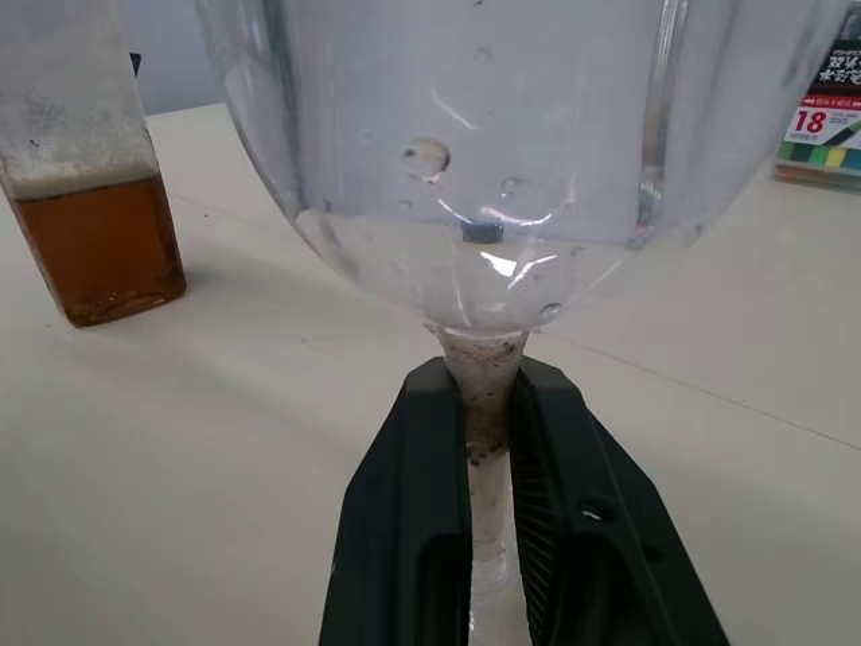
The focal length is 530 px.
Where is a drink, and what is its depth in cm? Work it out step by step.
Location: (102, 242)
Endpoints: (87, 190), (115, 317)
Size in pixels = √((115 − 87)² + (317 − 190)²) = 130 px
Physical size ≈ 6.2 cm
Distance = focal length × physical size / size in pixels = 530 × 6.2 / 130 = 25.3 cm
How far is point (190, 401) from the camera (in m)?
0.211
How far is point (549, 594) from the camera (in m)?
0.065
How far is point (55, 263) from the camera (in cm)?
23.0
